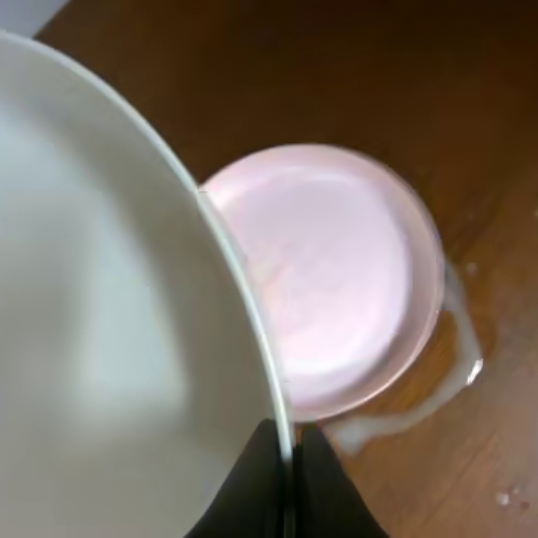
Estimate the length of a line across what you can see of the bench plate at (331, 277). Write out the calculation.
Actual span ≈ 17.9 cm
Edges: (294, 145), (388, 384)
Span in the image = sqrt((388 - 294)^2 + (384 - 145)^2) = 257 px
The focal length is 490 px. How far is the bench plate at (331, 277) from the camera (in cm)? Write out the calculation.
Depth = focal length * actual span / span in the image = 490 * 17.9 / 257 = 34.1 cm
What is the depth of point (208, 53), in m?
0.411
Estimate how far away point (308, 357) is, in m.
0.316
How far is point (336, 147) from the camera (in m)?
0.365
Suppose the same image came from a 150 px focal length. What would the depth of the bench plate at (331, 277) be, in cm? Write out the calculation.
Depth = focal length * actual span / span in the image = 150 * 17.9 / 257 = 10.4 cm
